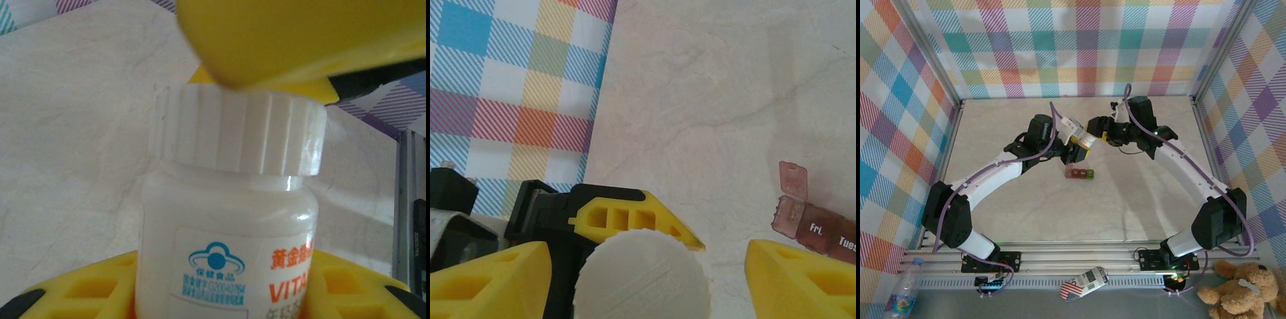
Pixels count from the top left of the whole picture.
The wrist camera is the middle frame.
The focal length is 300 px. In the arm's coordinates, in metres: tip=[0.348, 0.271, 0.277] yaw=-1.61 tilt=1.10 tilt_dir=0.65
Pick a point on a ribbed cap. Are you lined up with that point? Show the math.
Ribbed cap: pixel (643, 280)
Spot straight below the gripper: (646, 256)
Gap right in the picture ≈ 0.002 m
Gap up in the picture ≈ -0.007 m
Picture right, in the arm's axes = (cos(yaw), sin(yaw)) = (cos(-1.61), sin(-1.61)) = (-0.039, -0.999)
Picture up, in the arm's axes = (-sin(yaw), cos(yaw)) = (0.999, -0.039)
Move = gap right × picture right + gap up × picture up = 0.002 × (-0.039, -0.999) + (-0.007) × (0.999, -0.039) = (-0.007, -0.002) m
Target = tip + move = (0.348, 0.271) + (-0.007, -0.002) = (0.341, 0.269) m
Length of the move = √((-0.007)² + (-0.002)²) = 0.007 m
Lined up (within 0.02 m)? 0.007 < 0.02, so yes
